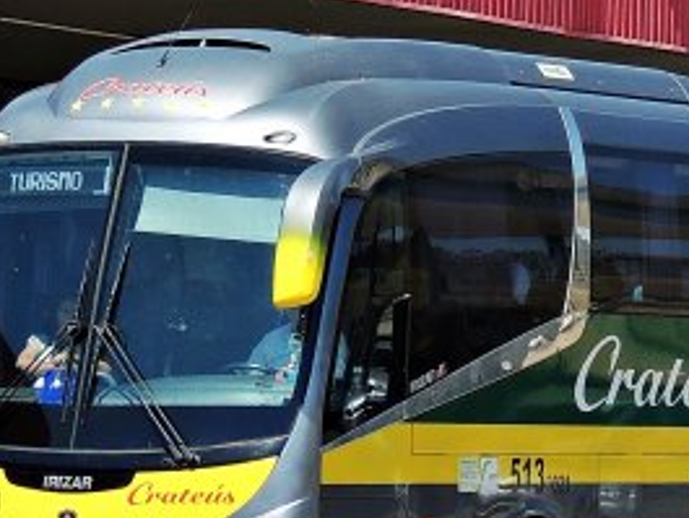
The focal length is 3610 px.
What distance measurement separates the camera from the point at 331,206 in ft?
54.6

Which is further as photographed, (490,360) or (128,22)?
(128,22)

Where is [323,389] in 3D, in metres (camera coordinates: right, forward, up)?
(-0.10, 16.94, -0.61)

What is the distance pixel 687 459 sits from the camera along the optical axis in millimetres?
19787

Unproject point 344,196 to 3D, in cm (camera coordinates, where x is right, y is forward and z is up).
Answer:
(0, 1713, 30)

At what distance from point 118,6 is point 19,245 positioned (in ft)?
38.3

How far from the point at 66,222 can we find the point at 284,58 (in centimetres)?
137

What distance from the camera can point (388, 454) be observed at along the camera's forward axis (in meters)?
17.3

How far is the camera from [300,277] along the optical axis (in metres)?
15.9

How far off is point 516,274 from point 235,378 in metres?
2.01

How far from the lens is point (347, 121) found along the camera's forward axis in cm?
1736

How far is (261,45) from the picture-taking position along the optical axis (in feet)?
58.8

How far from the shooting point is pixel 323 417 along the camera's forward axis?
16.9 metres

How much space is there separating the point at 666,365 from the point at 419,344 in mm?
2424

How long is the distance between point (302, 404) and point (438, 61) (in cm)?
264

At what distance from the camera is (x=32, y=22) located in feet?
100

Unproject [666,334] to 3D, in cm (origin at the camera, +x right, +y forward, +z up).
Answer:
(175, 1954, -41)

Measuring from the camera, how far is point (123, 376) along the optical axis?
669 inches

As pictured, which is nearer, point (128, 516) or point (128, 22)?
point (128, 516)

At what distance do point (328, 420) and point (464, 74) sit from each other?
2.65m

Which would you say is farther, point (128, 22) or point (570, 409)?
point (128, 22)
